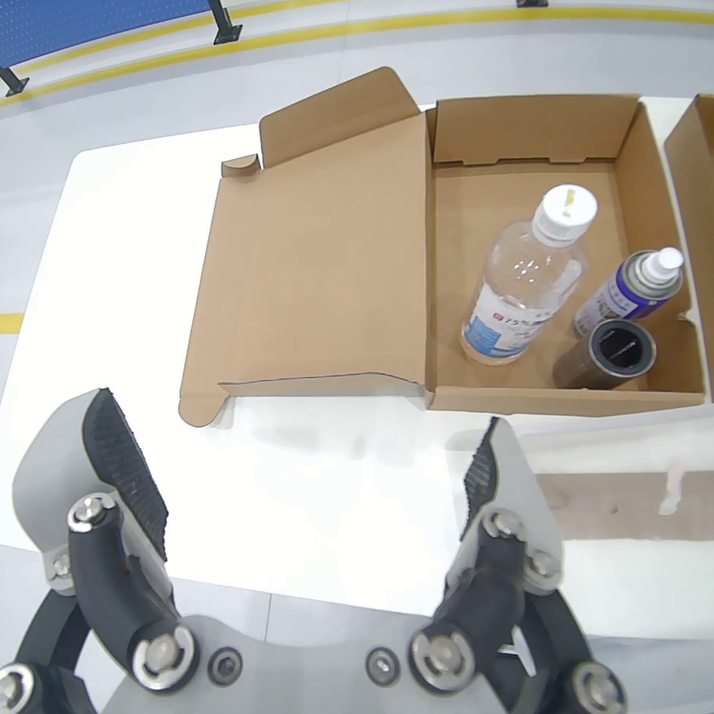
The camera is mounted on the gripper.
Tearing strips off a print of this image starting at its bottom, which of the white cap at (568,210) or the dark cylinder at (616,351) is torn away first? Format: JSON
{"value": "the dark cylinder"}
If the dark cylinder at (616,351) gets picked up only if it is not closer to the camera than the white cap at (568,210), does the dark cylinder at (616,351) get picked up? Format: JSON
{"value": "yes"}
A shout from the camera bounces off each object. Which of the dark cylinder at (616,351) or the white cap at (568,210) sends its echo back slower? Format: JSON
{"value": "the dark cylinder"}
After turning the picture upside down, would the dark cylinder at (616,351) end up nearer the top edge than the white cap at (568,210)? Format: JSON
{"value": "yes"}
